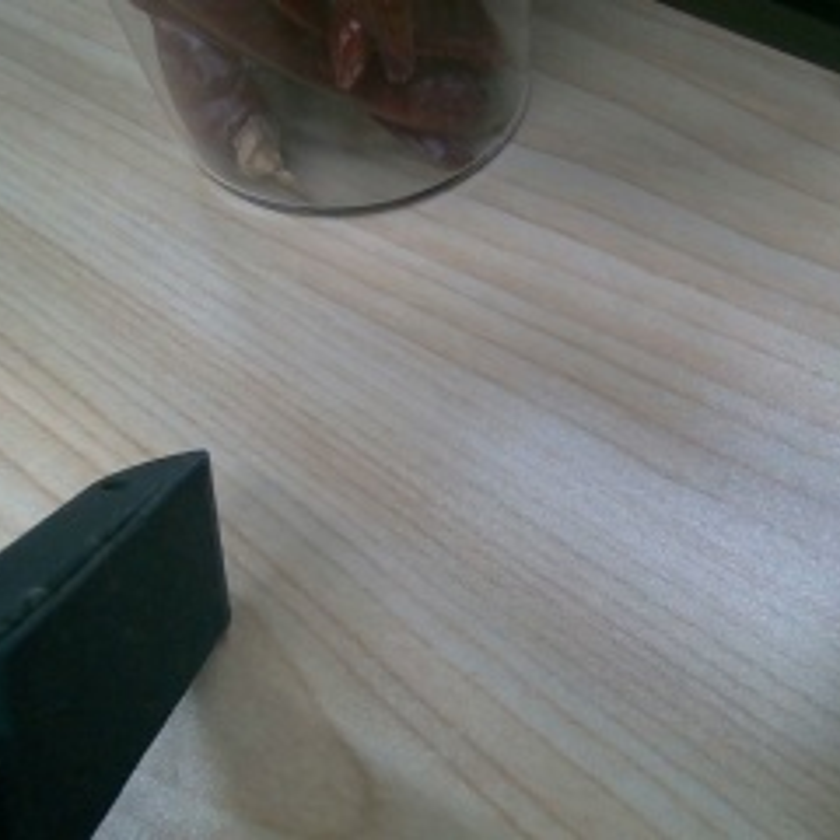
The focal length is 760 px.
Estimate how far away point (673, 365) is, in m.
0.112
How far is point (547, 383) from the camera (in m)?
0.111
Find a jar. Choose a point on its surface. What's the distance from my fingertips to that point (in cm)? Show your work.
Where the fingertips would meet: at (577, 464), depth ~ 11.2 cm
Jar: at (344, 103), depth ~ 10.9 cm
Forward = object depth - fingertip depth = 10.9 - 11.2 = -0.3 cm
Right of the fingertips ~ -3.4 cm
Down from the fingertips ~ -5.2 cm
Total distance = sqrt(forward**2 + right**2 + down**2) = sqrt((-0.3)**2 + (-3.4)**2 + (-5.2)**2) = 6.2 cm
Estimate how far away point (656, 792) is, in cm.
8.6
